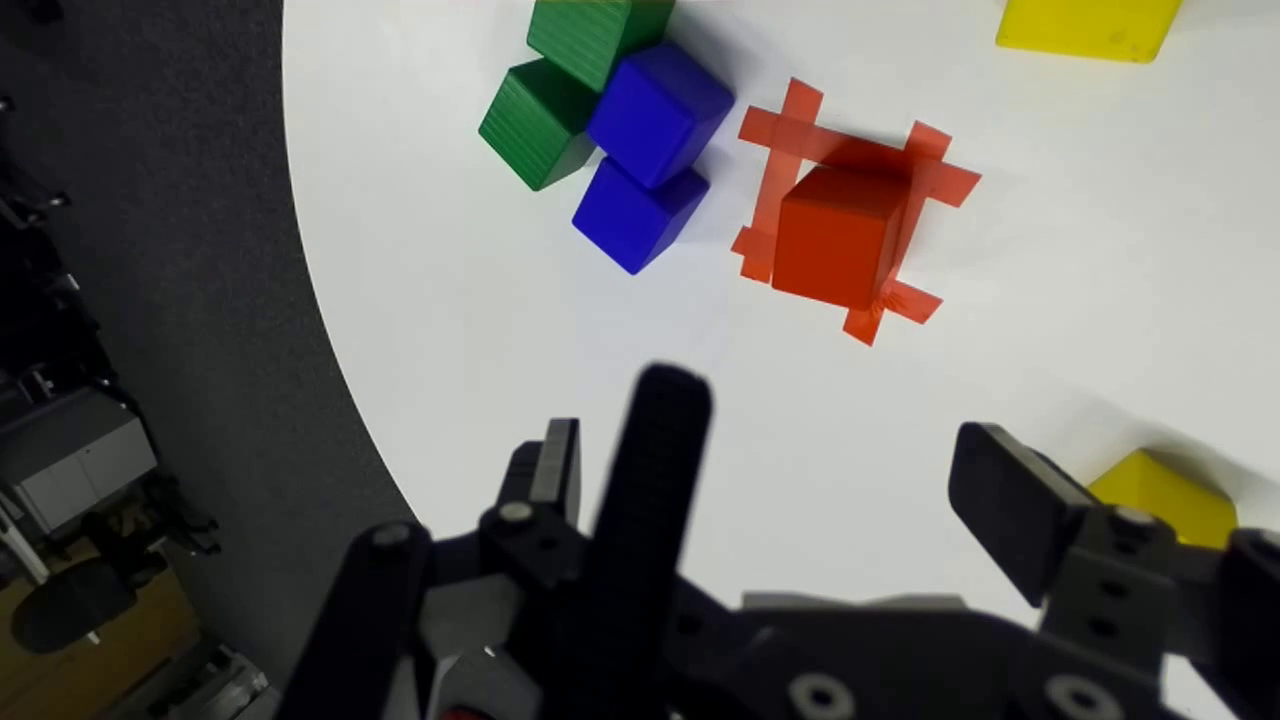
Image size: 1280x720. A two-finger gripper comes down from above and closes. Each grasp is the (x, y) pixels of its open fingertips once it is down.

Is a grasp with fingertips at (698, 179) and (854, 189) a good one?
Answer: No

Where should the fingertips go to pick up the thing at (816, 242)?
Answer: [[766, 213], [928, 256]]

